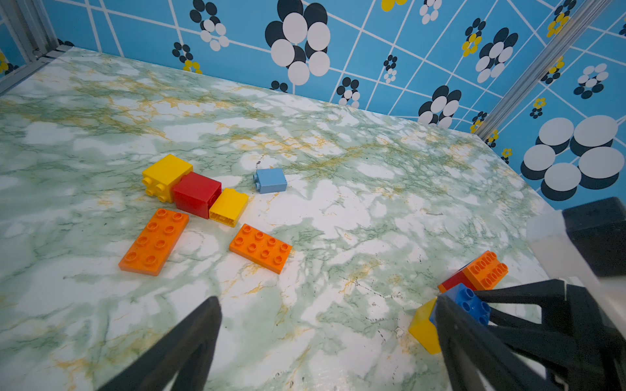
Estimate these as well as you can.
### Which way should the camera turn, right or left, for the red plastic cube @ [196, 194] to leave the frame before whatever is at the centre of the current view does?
Right.

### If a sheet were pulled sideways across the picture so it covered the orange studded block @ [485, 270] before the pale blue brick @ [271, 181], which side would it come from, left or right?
Right.

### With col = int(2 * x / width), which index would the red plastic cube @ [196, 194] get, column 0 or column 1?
Column 0.

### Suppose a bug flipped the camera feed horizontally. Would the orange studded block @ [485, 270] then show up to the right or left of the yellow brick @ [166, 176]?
Left.

